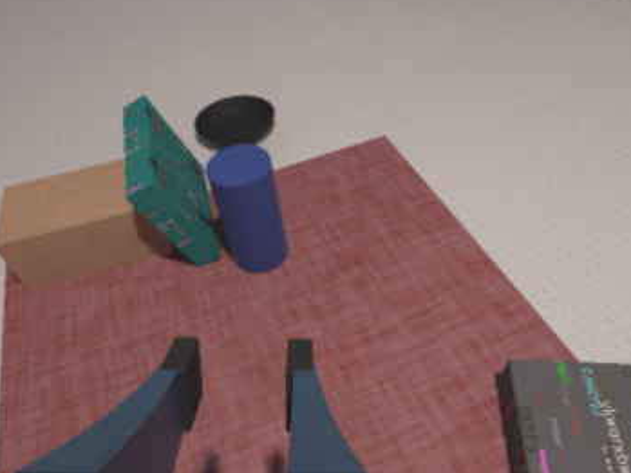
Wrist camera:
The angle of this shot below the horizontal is 46°.
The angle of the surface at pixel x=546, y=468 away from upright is 90°.
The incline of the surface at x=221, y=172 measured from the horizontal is 1°.
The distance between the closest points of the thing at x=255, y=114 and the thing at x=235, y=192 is 10.3 cm.
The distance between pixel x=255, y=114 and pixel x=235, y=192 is 21.2 cm.
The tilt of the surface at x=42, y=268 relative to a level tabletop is 90°.
